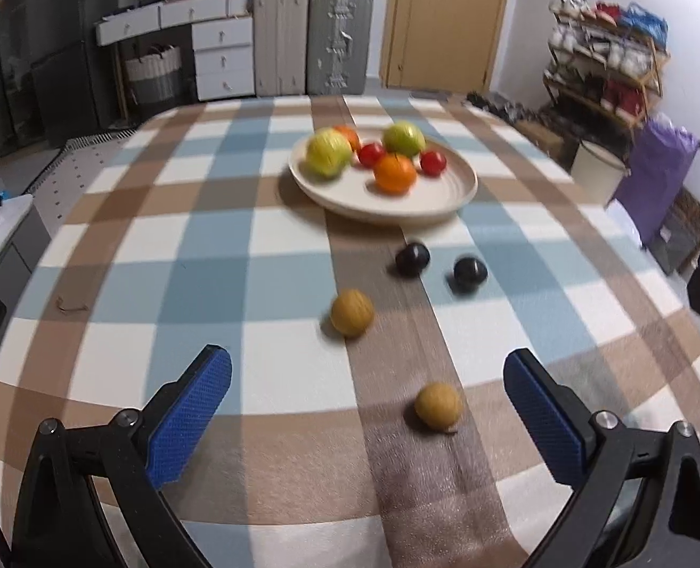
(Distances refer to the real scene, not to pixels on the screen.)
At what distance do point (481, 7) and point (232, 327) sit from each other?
2.679 m

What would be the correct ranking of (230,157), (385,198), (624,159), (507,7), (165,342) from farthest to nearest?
(507,7), (624,159), (230,157), (385,198), (165,342)

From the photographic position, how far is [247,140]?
39.6 cm

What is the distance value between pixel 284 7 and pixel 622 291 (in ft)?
6.042

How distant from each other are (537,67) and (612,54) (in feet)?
3.155

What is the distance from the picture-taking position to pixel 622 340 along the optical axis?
0.686 feet

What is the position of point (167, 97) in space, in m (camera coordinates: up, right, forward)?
(1.049, -1.088, 1.462)

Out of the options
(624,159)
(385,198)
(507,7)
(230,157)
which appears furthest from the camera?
(507,7)

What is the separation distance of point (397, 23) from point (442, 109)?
187.5cm

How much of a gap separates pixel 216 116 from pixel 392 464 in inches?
21.42

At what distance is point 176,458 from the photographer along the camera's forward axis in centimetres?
6.9

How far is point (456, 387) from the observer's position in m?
0.187

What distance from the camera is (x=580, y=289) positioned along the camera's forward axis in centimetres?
24.7

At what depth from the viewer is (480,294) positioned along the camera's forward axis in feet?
0.788

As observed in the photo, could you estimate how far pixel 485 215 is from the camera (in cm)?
31.1

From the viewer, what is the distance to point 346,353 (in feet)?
0.659

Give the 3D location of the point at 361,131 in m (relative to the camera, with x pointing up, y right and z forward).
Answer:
(0.191, 0.014, 0.381)

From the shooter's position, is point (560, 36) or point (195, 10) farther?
point (195, 10)

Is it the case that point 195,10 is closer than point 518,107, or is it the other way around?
point 195,10

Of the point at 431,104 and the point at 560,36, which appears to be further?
the point at 560,36

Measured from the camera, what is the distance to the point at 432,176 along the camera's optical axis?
1.146ft

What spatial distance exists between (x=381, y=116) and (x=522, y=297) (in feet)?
1.279

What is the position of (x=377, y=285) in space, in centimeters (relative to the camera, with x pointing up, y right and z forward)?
(-0.1, 2.0, 24.0)
